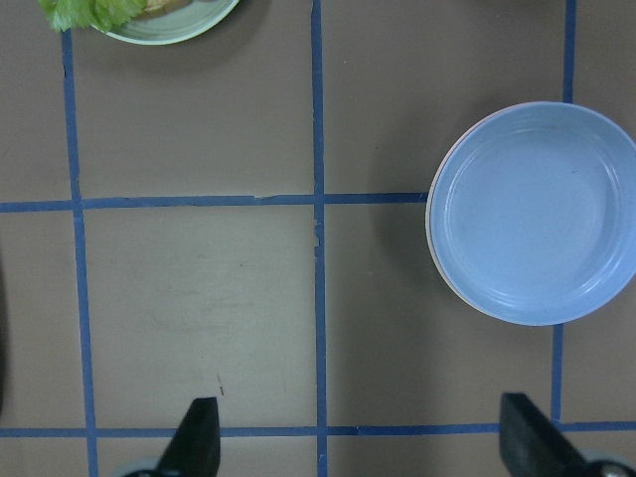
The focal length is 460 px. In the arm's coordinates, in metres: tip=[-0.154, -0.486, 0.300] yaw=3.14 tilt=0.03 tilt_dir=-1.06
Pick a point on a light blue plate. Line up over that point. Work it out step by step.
Light blue plate: at (531, 208)
Going straight down, the gripper lands at: (337, 273)
Error right in the image: about 0.188 m
Error up in the image: about 0.063 m
Image right, in the arm's axes = (cos(yaw), sin(yaw)) = (cos(3.14), sin(3.14)) = (-1.000, 0.002)
Image up, in the arm's axes = (-sin(yaw), cos(yaw)) = (-0.002, -1.000)
Move = error right * image right + error up * image up = 0.188 * (-1.000, 0.002) + 0.063 * (-0.002, -1.000) = (-0.188, -0.063) m
New position = tip + move = (-0.154, -0.486) + (-0.188, -0.063) = (-0.342, -0.549) m
Length of the move = sqrt((-0.188)^2 + (-0.063)^2) = 0.198 m
Lined up to begin with (within 0.02 m)? 0.198 >= 0.02, so no
